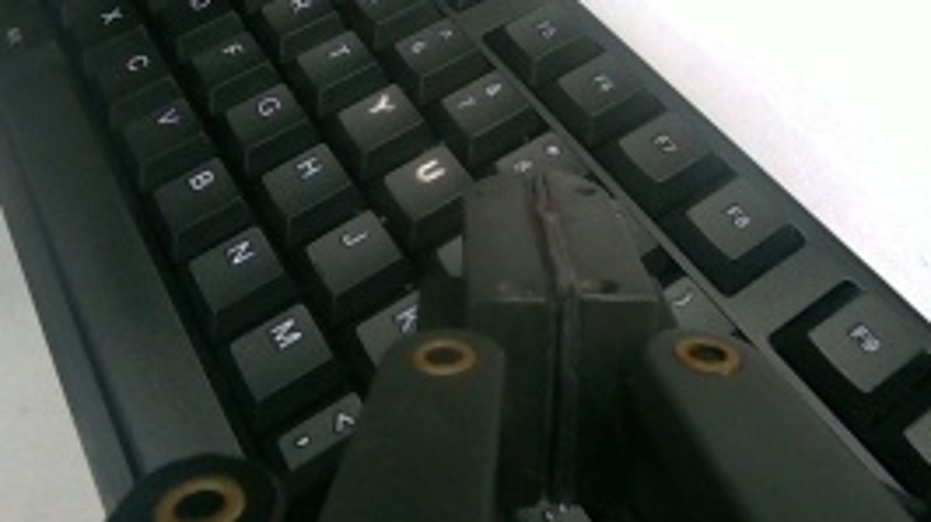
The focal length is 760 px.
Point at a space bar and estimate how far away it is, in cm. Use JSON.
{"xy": [166, 408], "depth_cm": 12.4}
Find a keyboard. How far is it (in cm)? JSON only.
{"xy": [288, 54], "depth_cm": 16.5}
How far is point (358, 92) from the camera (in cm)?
16.0
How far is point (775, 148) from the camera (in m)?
0.170
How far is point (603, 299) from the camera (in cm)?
7.6
